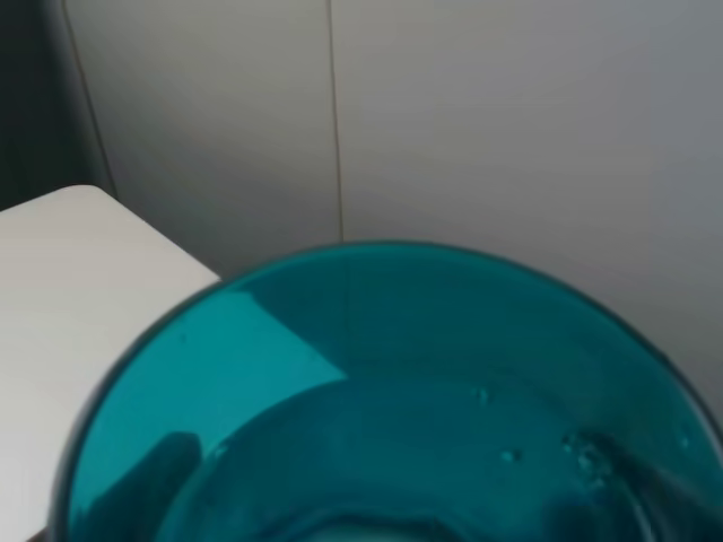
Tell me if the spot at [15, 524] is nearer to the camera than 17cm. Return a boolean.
false
